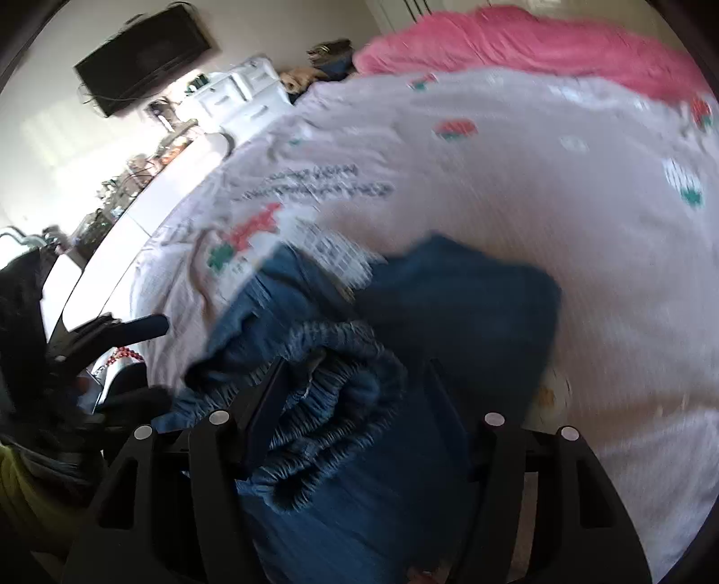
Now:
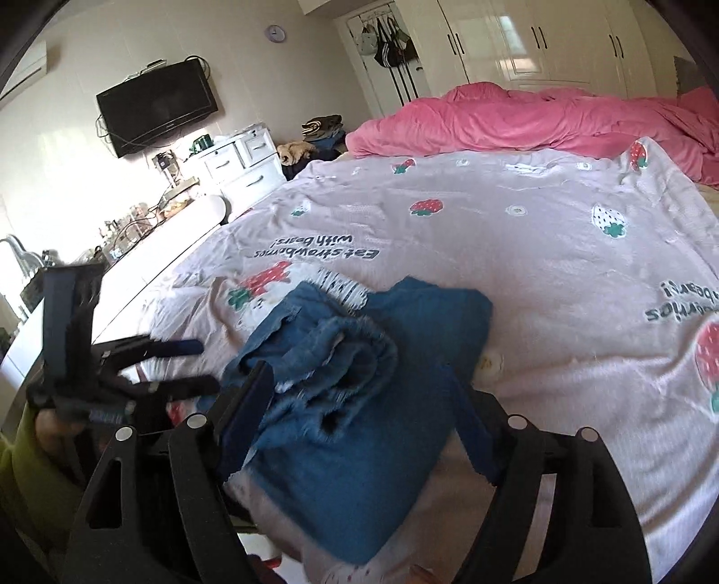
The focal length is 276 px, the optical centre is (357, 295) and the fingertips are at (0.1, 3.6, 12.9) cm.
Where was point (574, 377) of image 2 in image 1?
[658, 439]
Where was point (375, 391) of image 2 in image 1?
[367, 440]
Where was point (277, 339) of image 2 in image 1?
[242, 345]
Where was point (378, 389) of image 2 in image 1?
[373, 436]
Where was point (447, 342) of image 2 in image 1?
[491, 356]
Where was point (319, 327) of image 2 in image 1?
[287, 342]
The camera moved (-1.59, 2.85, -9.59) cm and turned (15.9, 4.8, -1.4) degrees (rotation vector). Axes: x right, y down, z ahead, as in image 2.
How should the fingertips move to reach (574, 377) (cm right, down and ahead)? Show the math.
Match in image 1: (658, 439)
Lens distortion: too large to triangulate
Depth ≈ 14.3 cm
Right of the camera ≈ 15.4 cm
Down from the camera ≈ 5.8 cm
From the fingertips = (right, down, depth) - fingertips = (15.4, 5.8, 14.3) - (0.1, 3.6, 12.9) = (15.3, 2.2, 1.4) cm
If I closed now, would that point be between the fingertips? no
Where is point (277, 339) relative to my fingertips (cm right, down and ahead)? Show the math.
Match in image 1: (242, 345)
Lens distortion: small
With the camera's turn undone = (242, 345) rotated by (-15.9, -4.8, 1.4) degrees = (198, 431)
Shift in y = 431 - 339 = 92 px
Pixels from centre = 431 - 295 = 136 px
Depth = (focal length × move down - pixels from centre × move ahead) / shift = (276 × 2.85 - 136 × (-9.59)) / 92 = (786.6 - (-1304.24)) / 92 = 2090.84 / 92 = 22.7 cm
Right of the camera ≈ -6.8 cm
Down from the camera ≈ 3.7 cm
From the fingertips = (right, down, depth) - fingertips = (-6.8, 3.7, 22.7) - (0.1, 3.6, 12.9) = (-6.9, 0.1, 9.8) cm
If I closed now, would that point be between the fingertips? no
